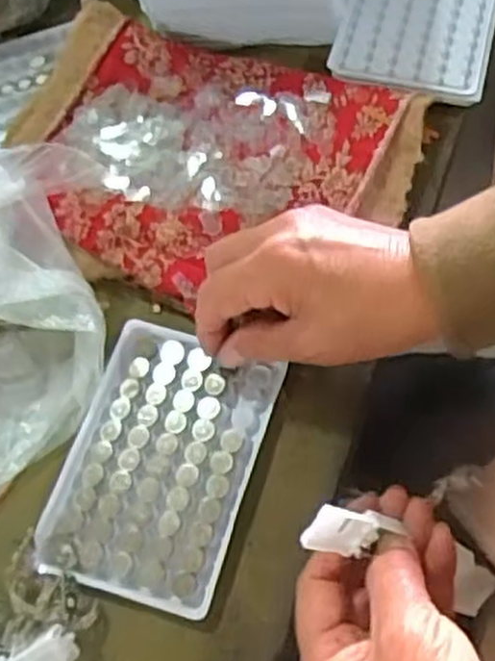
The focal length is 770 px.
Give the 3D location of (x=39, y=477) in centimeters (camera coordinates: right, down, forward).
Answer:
(-10.1, 7.1, 41.8)

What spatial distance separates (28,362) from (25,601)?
0.120 m

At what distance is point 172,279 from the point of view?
16.76 inches

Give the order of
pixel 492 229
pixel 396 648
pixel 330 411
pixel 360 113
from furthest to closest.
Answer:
pixel 360 113 → pixel 330 411 → pixel 492 229 → pixel 396 648

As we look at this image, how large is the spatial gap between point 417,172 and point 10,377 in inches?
9.83

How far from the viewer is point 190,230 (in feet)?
1.438

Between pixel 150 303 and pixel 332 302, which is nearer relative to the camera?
pixel 332 302

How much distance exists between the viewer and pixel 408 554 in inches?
12.71

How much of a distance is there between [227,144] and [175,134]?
33mm

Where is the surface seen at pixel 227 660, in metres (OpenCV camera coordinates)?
(-0.006, 0.146, 0.368)

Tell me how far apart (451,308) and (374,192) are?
12.2 cm

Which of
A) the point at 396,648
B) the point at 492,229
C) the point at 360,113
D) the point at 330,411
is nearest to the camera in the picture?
the point at 396,648

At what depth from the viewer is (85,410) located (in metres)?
0.421

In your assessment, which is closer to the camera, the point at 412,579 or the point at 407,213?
the point at 412,579

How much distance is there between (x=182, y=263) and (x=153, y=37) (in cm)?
15.8

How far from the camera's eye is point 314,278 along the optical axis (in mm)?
341

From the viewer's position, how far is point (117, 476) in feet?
1.330

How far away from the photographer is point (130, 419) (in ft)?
1.360

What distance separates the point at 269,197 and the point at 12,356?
0.536ft

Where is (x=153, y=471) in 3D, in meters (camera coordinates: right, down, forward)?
(-0.044, 0.068, 0.401)

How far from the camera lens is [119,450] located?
41.0 cm

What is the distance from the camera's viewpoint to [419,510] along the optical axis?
0.345 meters
